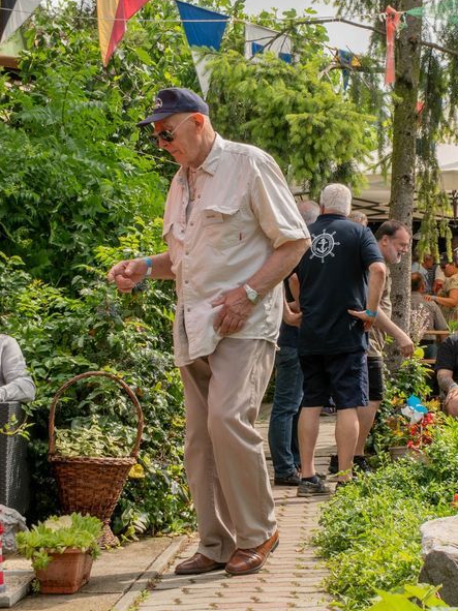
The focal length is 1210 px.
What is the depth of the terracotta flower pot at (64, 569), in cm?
457.4
